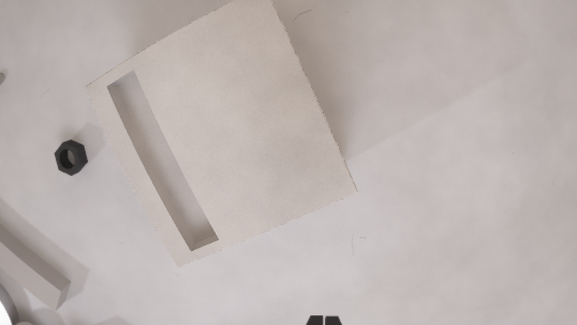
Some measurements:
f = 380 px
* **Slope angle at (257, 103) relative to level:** 0°
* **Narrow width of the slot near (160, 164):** 16 mm
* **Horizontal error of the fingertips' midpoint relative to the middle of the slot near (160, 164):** 84 mm
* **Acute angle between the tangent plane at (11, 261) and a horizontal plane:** 1°
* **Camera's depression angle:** 76°
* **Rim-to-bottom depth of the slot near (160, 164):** 10 mm
